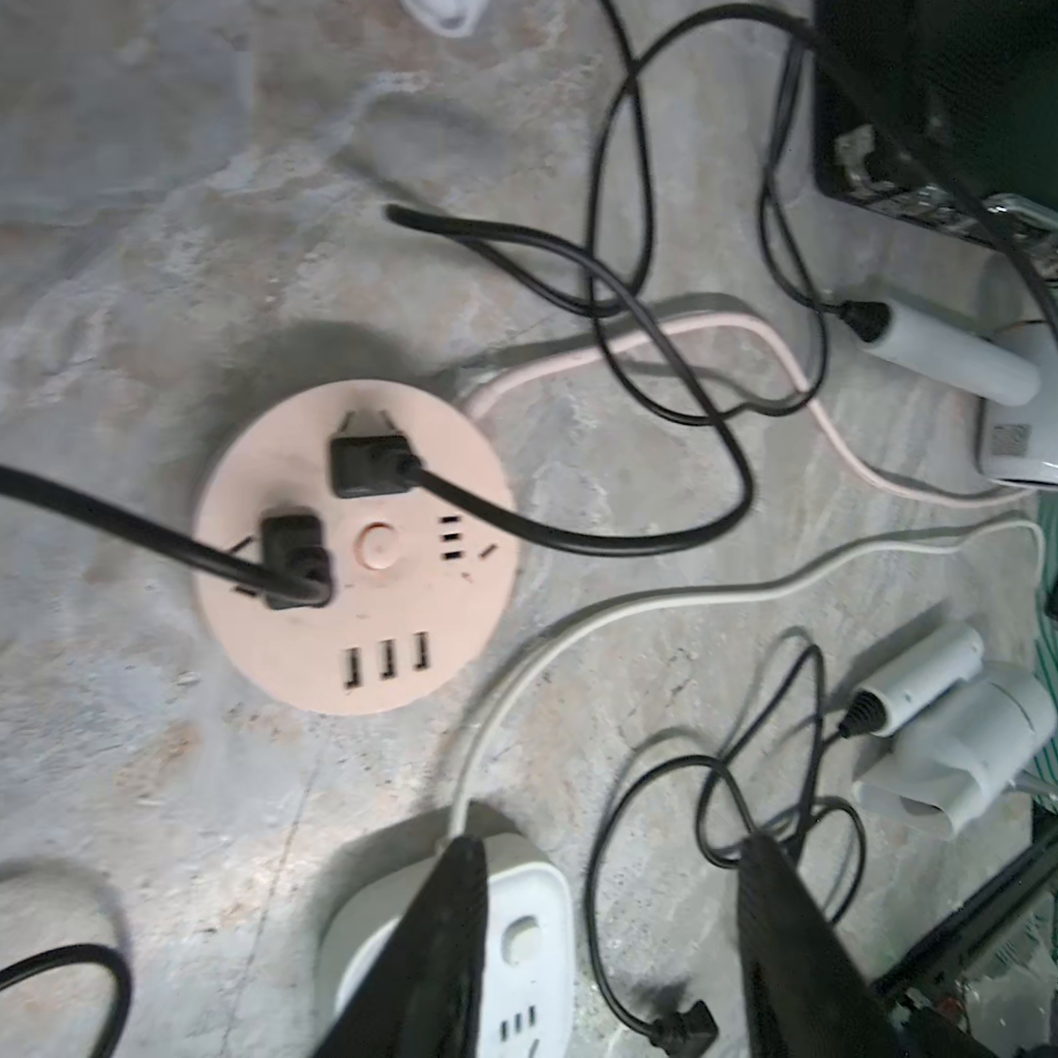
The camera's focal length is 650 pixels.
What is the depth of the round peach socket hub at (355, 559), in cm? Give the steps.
Physical span ≈ 10.6 cm
Edge pixels: (353, 381), (358, 713)
Span in the image = sqrt((358 - 353)^2 + (713 - 381)^2) = 332 px
Depth = focal length * physical span / span in the image = 650 * 10.6 / 332 = 20.8 cm
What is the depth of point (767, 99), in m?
0.37
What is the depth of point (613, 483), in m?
0.32
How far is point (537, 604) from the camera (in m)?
0.29
